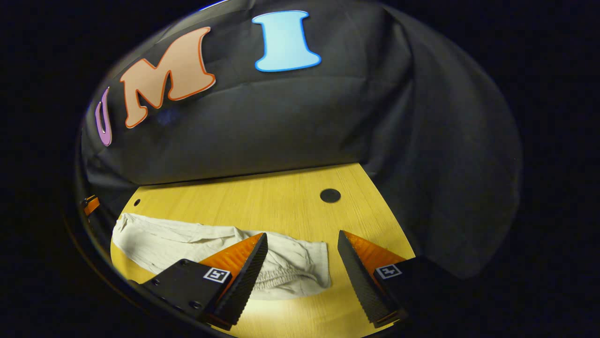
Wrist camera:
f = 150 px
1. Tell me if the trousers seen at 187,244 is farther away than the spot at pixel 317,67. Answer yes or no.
No.
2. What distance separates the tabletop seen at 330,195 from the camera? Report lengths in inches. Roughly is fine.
Approx. 15 in.
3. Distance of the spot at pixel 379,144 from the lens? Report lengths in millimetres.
Approx. 486 mm.
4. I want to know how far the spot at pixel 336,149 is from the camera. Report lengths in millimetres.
Approx. 470 mm.
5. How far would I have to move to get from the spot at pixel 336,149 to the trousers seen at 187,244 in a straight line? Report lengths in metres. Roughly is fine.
Approx. 0.53 m.
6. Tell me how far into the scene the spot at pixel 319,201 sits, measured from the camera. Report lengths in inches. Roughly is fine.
Approx. 15 in.
